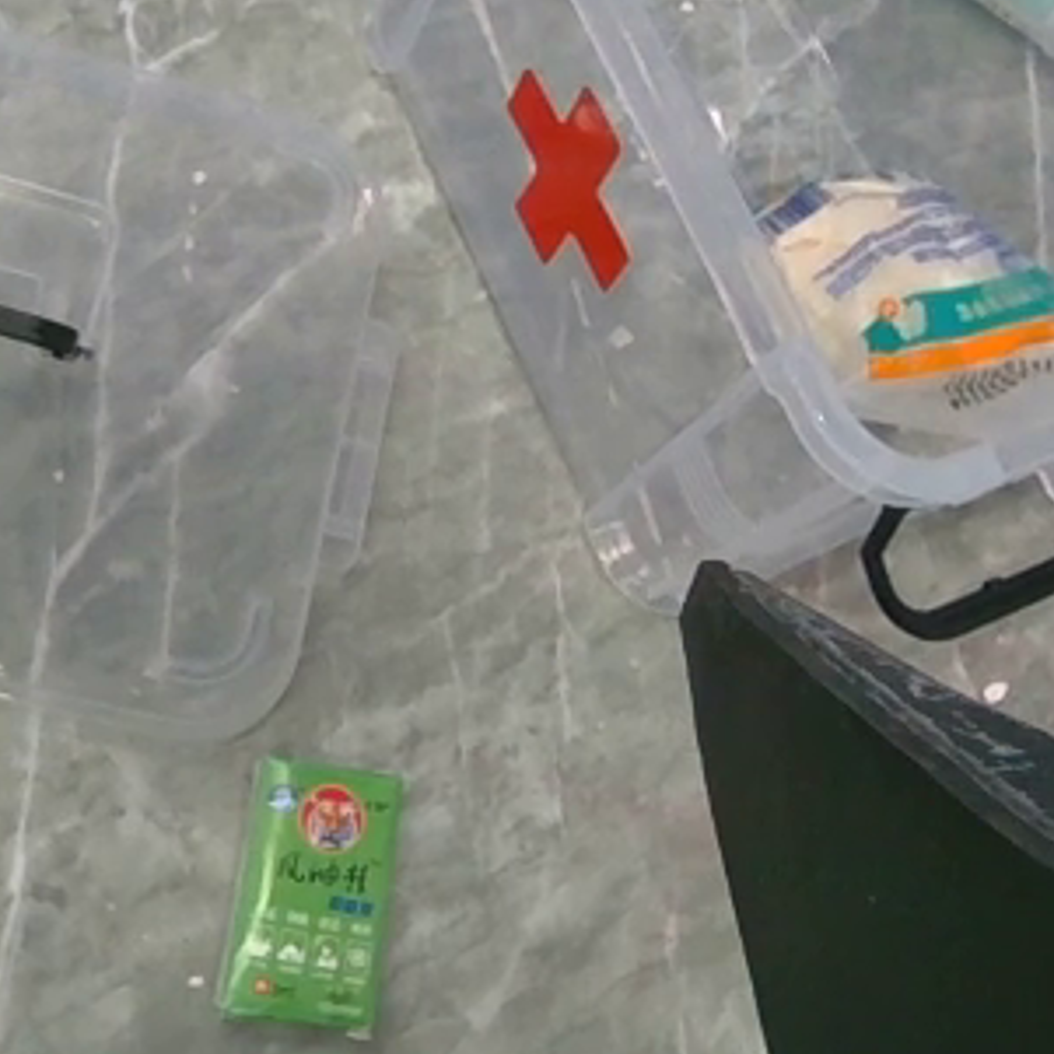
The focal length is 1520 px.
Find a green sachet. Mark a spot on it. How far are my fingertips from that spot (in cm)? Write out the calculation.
Where the fingertips would meet: at (252, 594), depth ≈ 14.9 cm
Green sachet: at (323, 810), depth ≈ 35.0 cm
Ahead = object depth − fingertip depth = 35.0 − 14.9 = 20.1 cm
Right of the fingertips ≈ 0.8 cm
Down from the fingertips ≈ 7.4 cm
Straight-line distance = √(ahead² + right² + down²) = √(20.1² + 0.8² + 7.4²) = 21.4 cm
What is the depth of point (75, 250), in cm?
40.6
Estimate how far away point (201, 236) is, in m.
0.415
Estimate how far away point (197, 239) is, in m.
0.415
